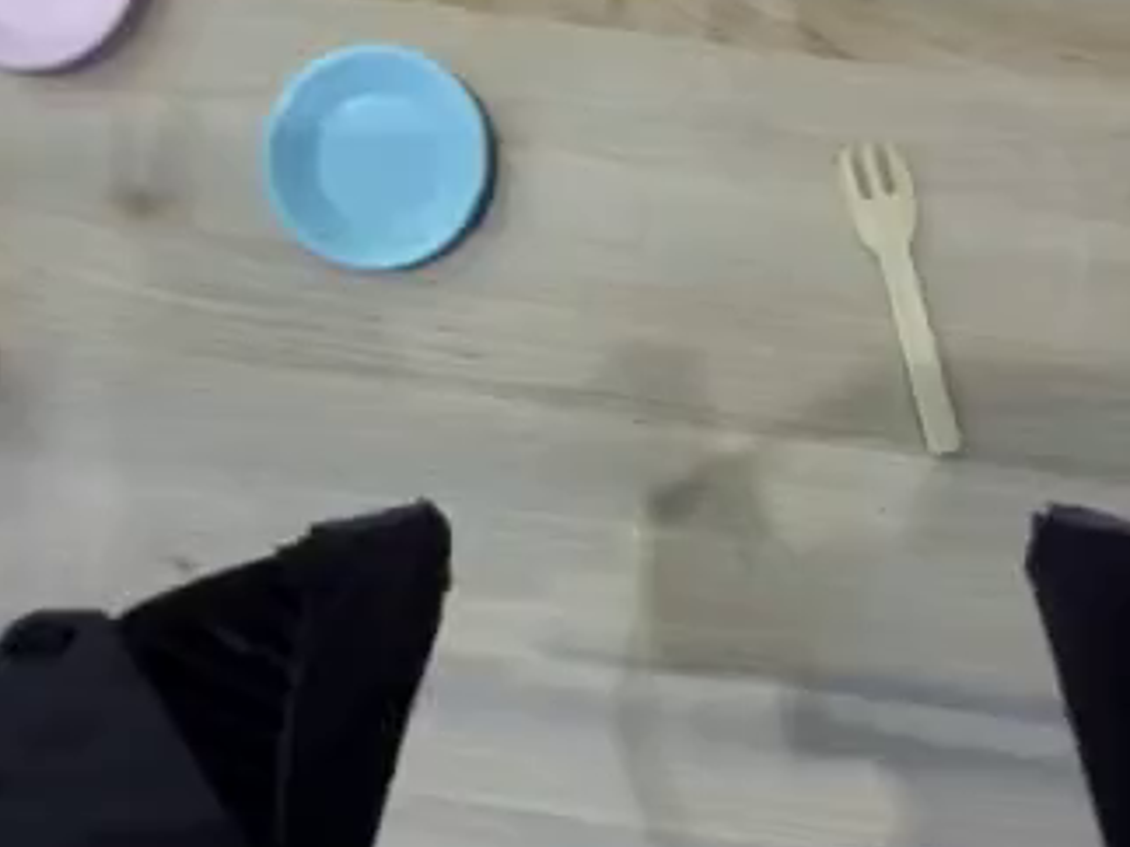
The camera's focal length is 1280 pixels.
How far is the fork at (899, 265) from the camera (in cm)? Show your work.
Physical span ≈ 11.5 cm
Edges: (865, 144), (954, 454)
Span in pixels = sqrt((954 - 865)^2 + (454 - 144)^2) = 323 px
Distance = focal length * physical span / span in pixels = 1280 * 11.5 / 323 = 45.6 cm
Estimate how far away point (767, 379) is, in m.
0.46
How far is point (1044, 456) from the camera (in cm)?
46.2
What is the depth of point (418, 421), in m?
0.46
